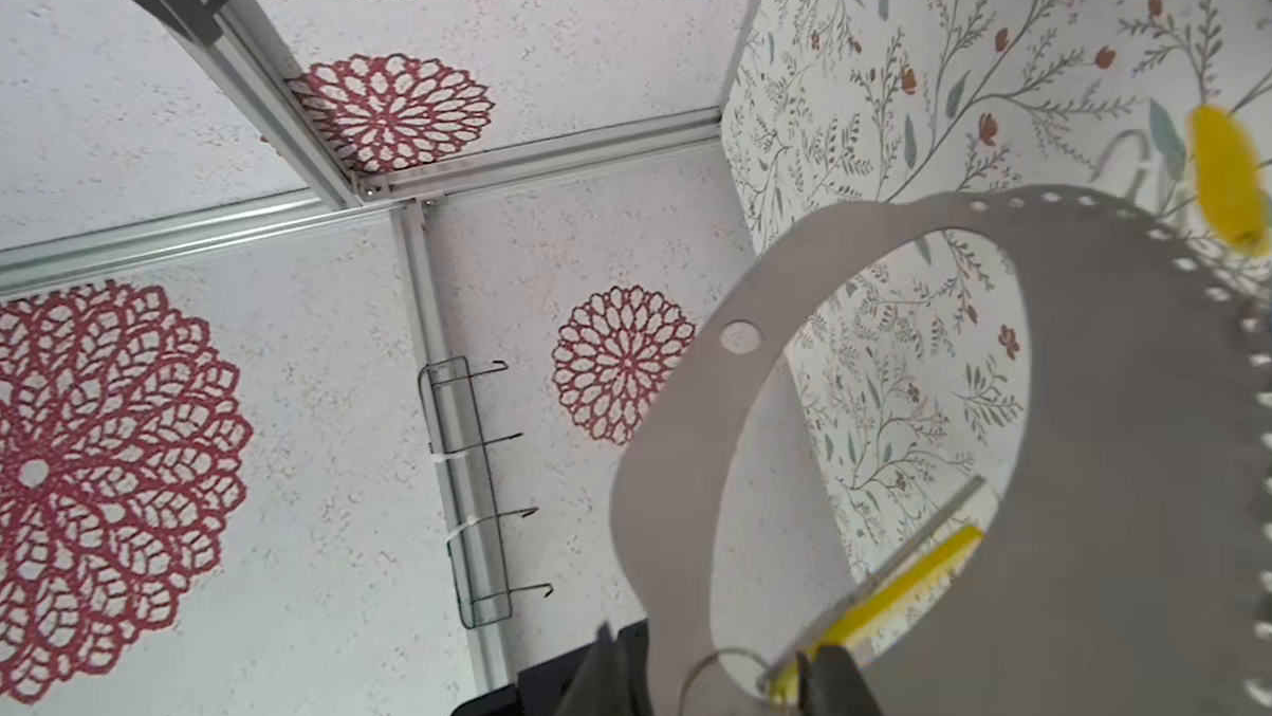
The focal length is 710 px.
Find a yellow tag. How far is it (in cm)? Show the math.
Location: (1224, 154)
Edge pixels: (1220, 109), (1238, 251)
Size in the image = √((1238 - 1220)² + (251 - 109)²) = 143 px
Physical size ≈ 4.6 cm
Depth = focal length × physical size / size in the image = 710 × 4.6 / 143 = 22.8 cm
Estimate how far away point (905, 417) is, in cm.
51.9
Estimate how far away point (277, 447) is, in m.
0.72
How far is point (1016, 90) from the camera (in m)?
0.33
